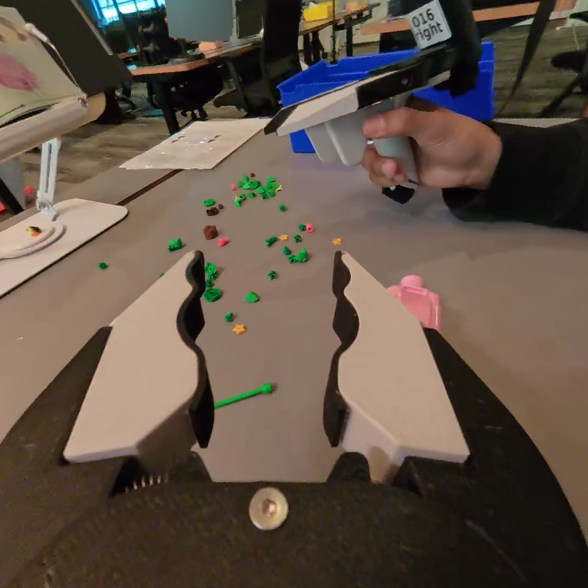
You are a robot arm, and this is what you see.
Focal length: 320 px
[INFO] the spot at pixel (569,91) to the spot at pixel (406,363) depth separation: 2.110m
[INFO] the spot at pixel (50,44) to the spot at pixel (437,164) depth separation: 0.061m
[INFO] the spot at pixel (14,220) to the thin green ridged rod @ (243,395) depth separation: 0.263m
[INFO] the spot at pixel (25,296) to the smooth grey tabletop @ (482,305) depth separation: 0.070m
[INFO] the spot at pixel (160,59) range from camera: 2.076m
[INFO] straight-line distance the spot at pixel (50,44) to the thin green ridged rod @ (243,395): 0.469m
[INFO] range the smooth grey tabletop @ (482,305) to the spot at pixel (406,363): 0.211m
